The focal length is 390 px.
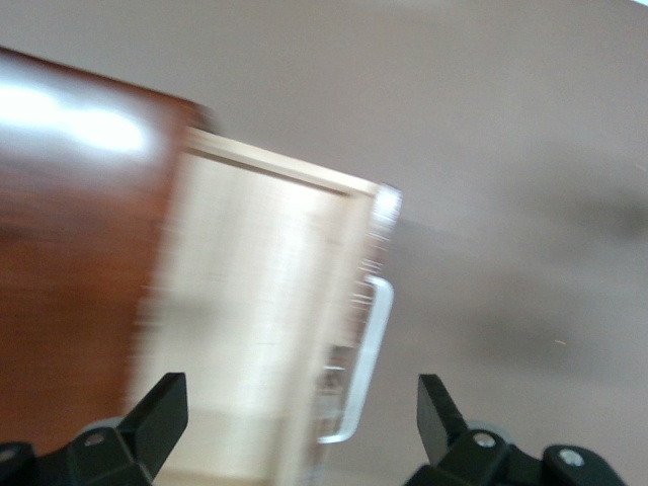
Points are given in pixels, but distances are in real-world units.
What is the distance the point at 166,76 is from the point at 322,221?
262mm

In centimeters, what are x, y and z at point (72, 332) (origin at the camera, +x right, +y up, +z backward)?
(-17.3, -5.8, -26.4)

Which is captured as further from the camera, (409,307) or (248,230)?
(409,307)

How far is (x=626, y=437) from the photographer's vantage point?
0.586 meters

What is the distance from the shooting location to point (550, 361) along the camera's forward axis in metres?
0.560

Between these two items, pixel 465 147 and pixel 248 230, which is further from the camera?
pixel 465 147

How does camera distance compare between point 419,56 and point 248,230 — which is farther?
point 419,56

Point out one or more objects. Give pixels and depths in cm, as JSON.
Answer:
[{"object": "tray", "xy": [253, 304], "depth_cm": 38.5}]

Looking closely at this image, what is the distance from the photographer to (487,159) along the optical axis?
1.717 feet

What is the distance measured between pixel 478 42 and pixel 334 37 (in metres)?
0.191

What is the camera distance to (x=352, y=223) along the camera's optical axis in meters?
0.360

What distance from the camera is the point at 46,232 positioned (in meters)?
0.256

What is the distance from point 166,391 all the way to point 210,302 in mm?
255

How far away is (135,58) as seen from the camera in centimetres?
44.7

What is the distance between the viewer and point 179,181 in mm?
276

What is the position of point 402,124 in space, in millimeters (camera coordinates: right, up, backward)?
(97, 158, -502)

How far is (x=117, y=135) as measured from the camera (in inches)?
10.23

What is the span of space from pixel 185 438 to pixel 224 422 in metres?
0.042
